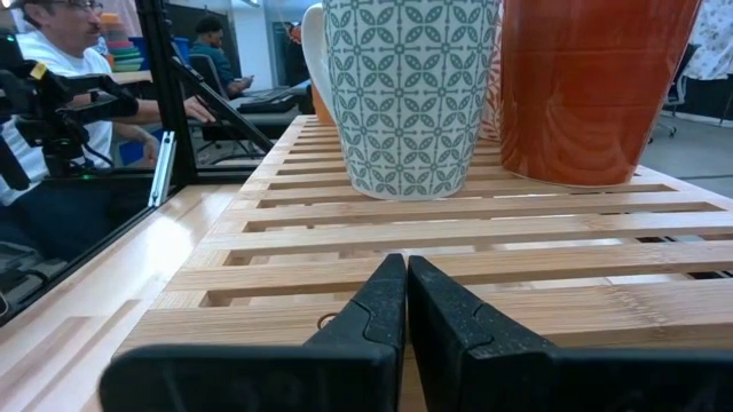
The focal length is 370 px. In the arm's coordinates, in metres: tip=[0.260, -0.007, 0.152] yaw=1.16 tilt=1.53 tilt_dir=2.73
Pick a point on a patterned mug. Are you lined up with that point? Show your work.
Patterned mug: pixel (401, 92)
Where the gripper would land if lowered vertically: (406, 302)
Offset right in the image ≈ 0.003 m
Offset up in the image ≈ 0.072 m
Image right, in the arm's axes = (cos(yaw), sin(yaw)) = (cos(1.16), sin(1.16)) = (0.399, 0.917)
Image up, in the arm's axes = (-sin(yaw), cos(yaw)) = (-0.917, 0.399)
Move = offset right × image right + offset up × image up = 0.003 × (0.399, 0.917) + 0.072 × (-0.917, 0.399) = (-0.065, 0.031) m
New position = tip + move = (0.260, -0.007) + (-0.065, 0.031) = (0.195, 0.024) m
Distance to move = √((-0.065)² + 0.031²) = 0.072 m
Lined up (within 0.02 m)? 0.072 ≥ 0.02, so no
